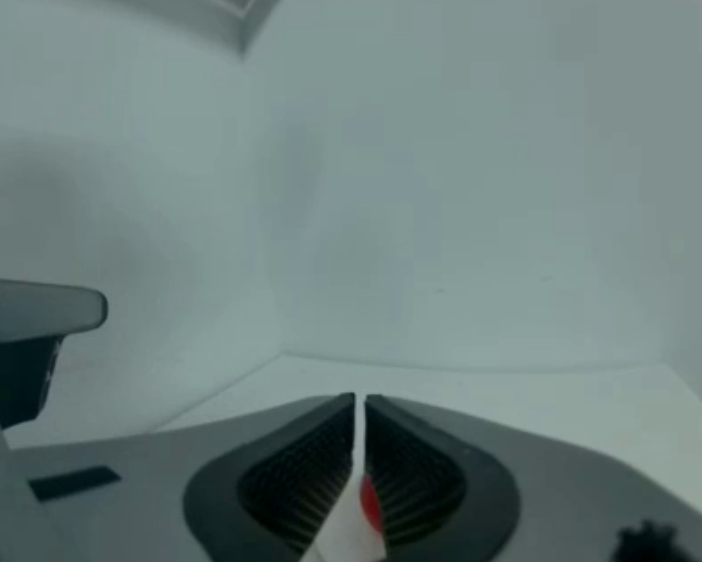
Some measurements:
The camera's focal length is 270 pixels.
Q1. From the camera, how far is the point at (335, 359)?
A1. 59.9cm

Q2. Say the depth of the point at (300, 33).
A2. 49.1cm

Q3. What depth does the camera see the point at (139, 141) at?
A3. 40.5cm

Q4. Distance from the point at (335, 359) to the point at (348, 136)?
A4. 47.5cm

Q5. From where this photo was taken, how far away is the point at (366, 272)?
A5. 52.1cm

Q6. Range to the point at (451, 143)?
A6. 39.5cm

